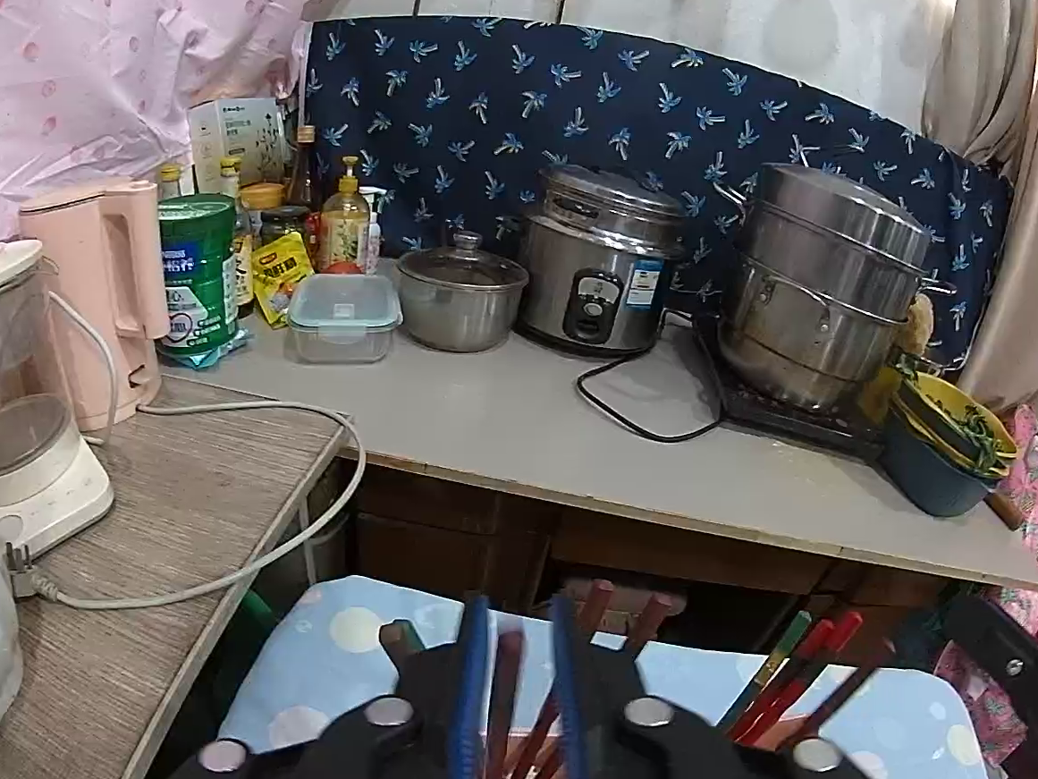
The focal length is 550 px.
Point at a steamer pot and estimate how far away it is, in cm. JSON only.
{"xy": [822, 285], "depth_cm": 59.9}
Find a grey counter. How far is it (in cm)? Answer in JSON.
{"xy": [536, 428], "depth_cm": 63.5}
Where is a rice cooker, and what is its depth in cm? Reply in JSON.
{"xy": [599, 276], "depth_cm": 72.2}
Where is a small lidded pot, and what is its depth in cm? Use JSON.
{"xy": [460, 299], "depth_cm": 71.0}
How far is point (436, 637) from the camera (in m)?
0.428
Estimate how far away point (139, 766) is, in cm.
22.9
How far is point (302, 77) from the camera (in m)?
0.821
